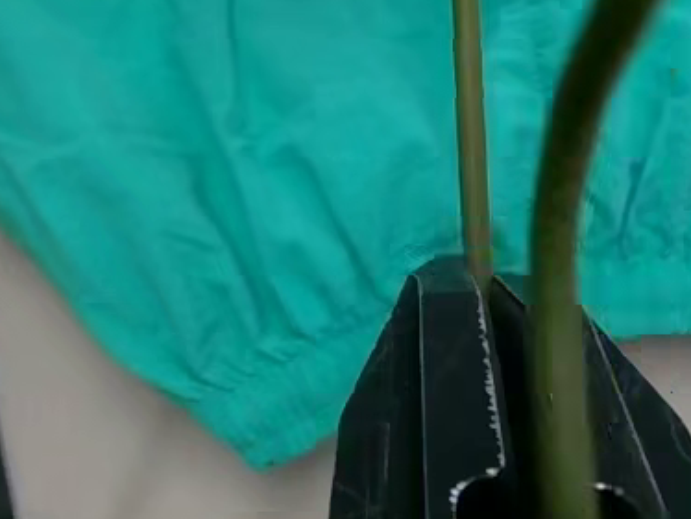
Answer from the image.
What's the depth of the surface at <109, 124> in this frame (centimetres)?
21

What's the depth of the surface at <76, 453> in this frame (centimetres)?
20

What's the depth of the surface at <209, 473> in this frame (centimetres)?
20

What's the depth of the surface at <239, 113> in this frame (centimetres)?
21

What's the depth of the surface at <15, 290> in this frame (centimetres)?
21

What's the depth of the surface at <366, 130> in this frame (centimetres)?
21

